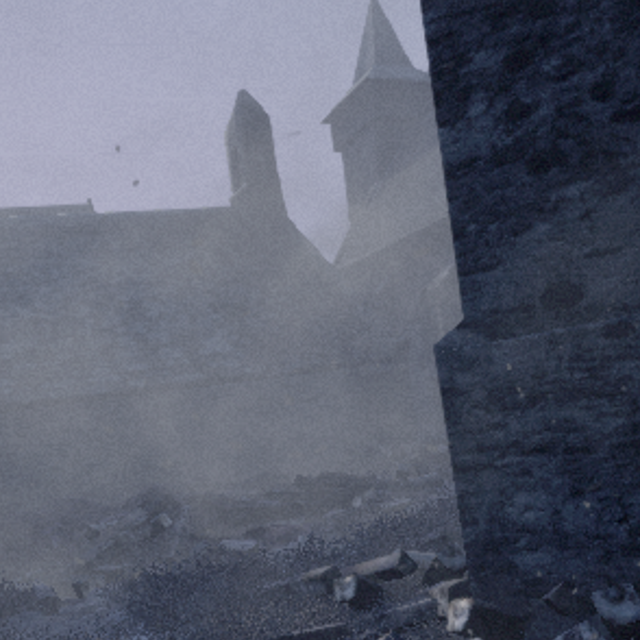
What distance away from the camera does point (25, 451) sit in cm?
1545

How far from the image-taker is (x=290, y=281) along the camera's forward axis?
2214 cm

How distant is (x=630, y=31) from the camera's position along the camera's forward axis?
14.0 ft

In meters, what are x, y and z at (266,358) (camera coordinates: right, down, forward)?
(-1.45, 1.08, 18.14)

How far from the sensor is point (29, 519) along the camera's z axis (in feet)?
35.1

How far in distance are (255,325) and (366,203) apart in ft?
47.7

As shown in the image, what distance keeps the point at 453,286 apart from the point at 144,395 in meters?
11.2

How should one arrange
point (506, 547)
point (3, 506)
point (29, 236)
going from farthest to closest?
point (29, 236) > point (3, 506) > point (506, 547)

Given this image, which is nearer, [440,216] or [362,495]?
[362,495]

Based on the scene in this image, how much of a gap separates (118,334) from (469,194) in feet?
49.6

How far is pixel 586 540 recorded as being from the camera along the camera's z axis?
4.16 m

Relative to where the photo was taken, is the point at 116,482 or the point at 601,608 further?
the point at 116,482

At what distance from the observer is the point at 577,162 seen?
4.35 meters

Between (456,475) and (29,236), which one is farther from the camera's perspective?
(29,236)

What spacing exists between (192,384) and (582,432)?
1393 cm

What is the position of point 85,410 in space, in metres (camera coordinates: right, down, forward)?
(-5.68, 2.21, 16.21)

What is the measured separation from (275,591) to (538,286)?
3.37m

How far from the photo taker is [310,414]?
1868cm

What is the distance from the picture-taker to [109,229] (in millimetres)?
22954

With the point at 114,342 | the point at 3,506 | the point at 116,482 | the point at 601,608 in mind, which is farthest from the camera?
the point at 114,342

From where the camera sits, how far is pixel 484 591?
4.41 meters

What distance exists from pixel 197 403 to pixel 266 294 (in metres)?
4.99

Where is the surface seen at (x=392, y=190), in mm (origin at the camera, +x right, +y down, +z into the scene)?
(2877, -5146, 31075)
